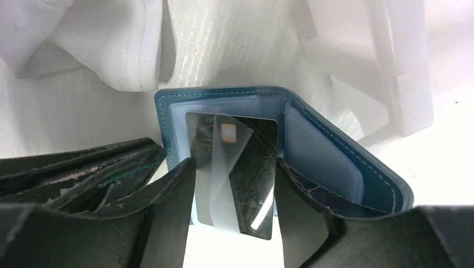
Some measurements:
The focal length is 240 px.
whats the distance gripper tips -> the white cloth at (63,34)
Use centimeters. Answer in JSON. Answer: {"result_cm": 10.6}
